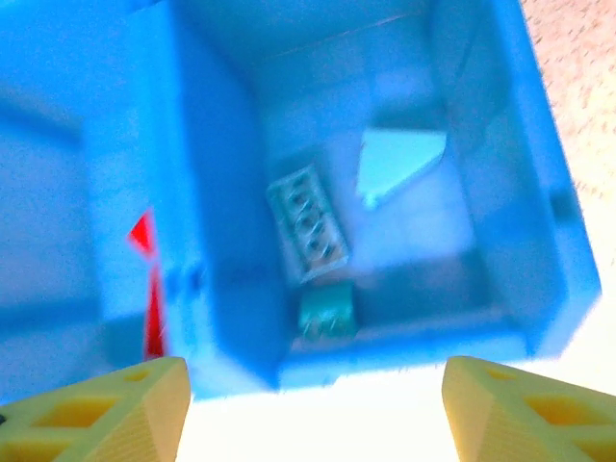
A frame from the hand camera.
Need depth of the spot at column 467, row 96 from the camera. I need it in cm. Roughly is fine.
19

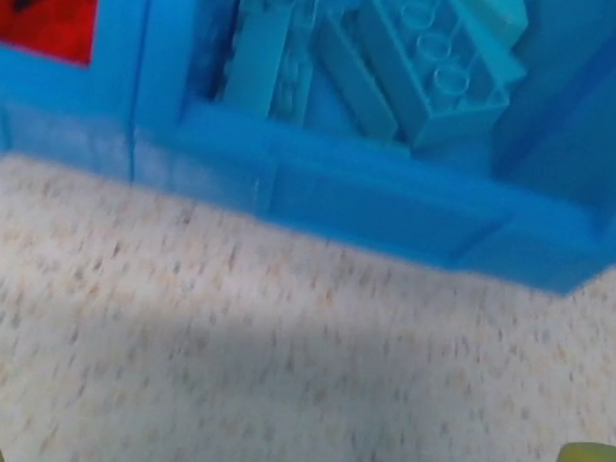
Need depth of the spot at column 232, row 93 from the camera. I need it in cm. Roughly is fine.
19

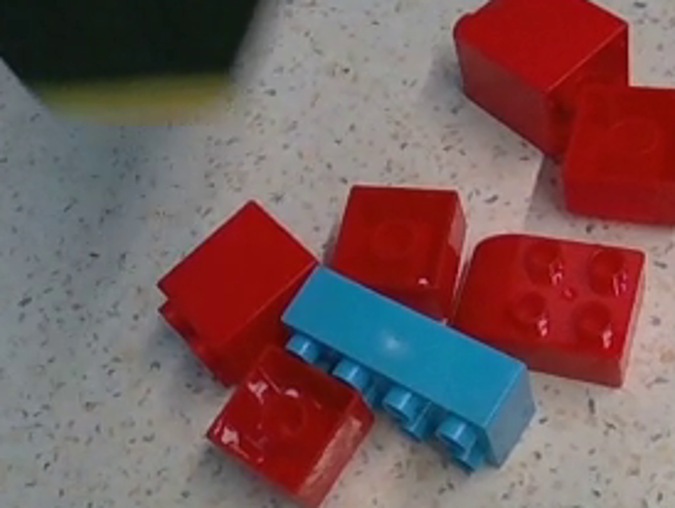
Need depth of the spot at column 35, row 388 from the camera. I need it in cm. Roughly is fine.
31

